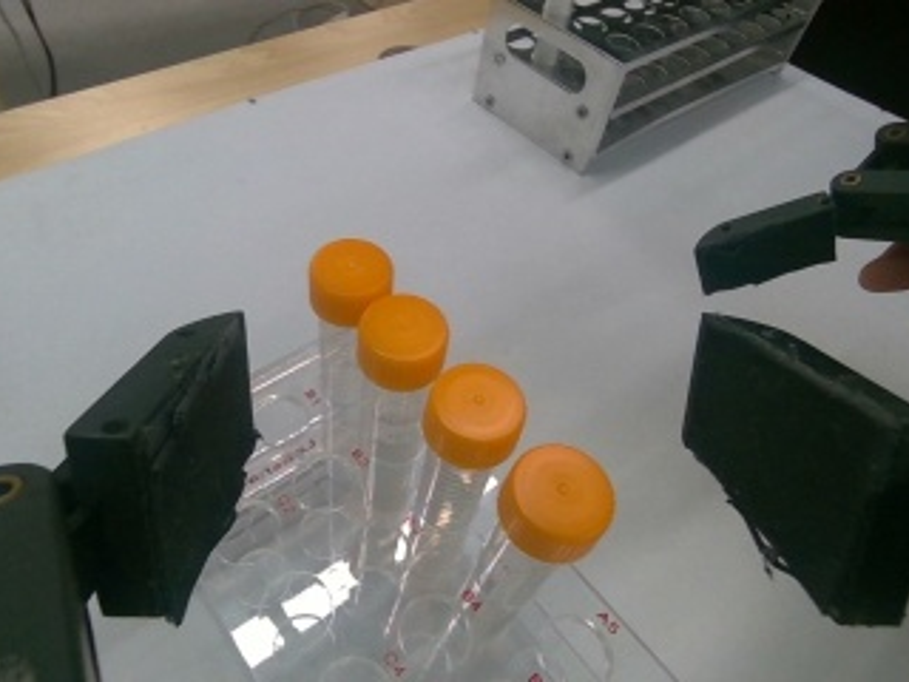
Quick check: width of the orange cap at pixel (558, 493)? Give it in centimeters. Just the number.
2.2
